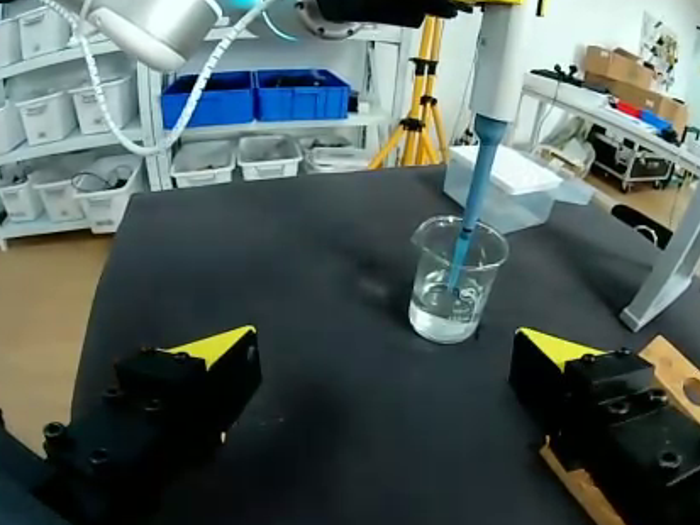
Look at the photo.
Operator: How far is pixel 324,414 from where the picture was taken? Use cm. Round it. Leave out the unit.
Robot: 22
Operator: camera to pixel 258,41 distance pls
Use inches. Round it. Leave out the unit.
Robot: 66
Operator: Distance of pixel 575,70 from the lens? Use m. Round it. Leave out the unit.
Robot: 1.72
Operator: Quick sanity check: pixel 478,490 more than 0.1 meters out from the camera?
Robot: Yes.
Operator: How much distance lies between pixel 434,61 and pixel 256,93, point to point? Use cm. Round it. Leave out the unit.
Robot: 93
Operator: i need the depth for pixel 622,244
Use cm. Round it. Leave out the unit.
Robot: 39
